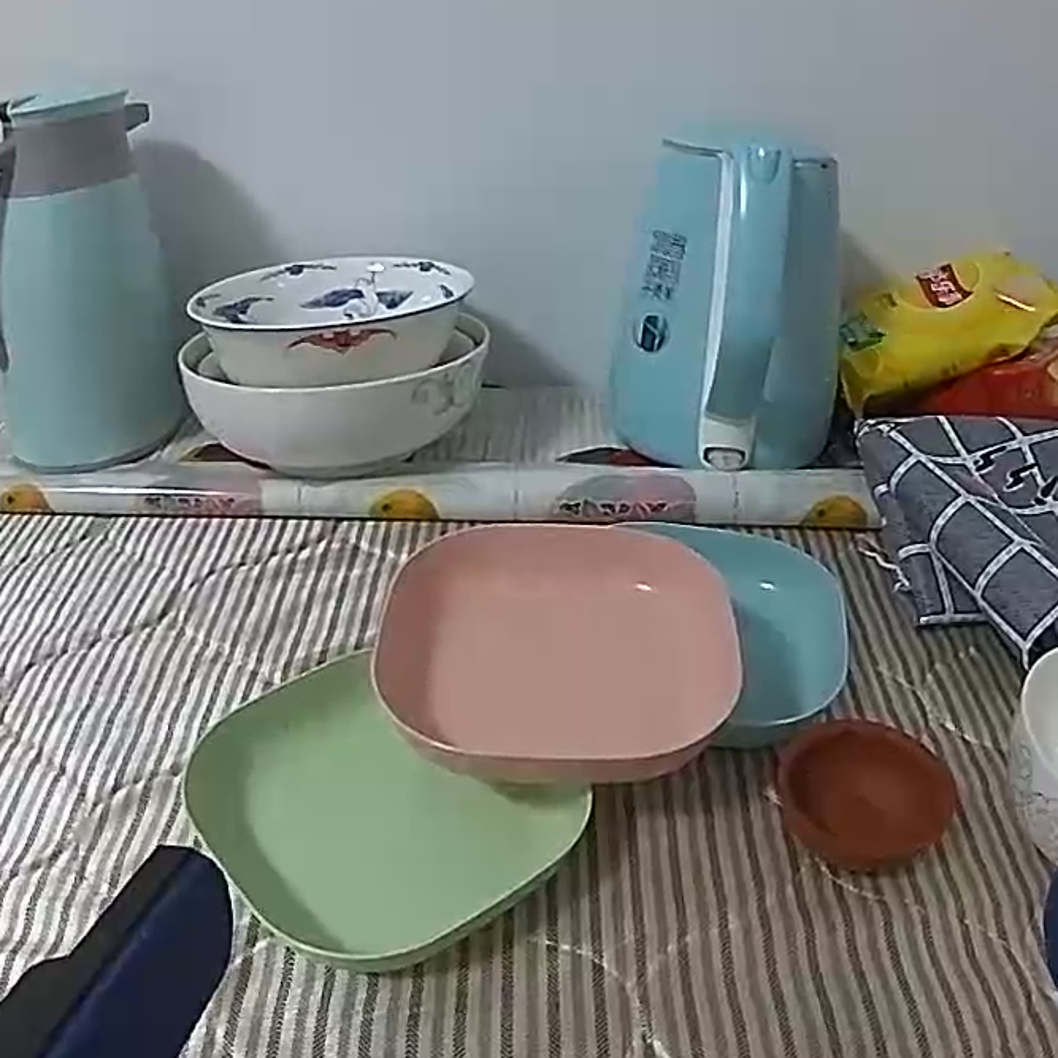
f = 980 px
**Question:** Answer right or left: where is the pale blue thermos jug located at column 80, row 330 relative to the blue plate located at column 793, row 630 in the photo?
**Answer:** Left.

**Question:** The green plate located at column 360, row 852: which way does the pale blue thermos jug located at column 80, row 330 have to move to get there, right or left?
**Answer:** Right.

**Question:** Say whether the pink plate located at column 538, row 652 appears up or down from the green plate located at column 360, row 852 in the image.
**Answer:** Up.

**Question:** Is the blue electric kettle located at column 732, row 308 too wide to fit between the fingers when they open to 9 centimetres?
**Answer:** Yes.

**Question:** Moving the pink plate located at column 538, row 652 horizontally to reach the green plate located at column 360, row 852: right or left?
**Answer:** Left.

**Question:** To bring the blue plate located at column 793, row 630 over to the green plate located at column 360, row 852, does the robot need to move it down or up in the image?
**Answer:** Down.

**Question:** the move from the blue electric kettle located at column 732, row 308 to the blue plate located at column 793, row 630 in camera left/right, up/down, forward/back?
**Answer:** Right by 2.9 centimetres, down by 16.4 centimetres and back by 0.5 centimetres.

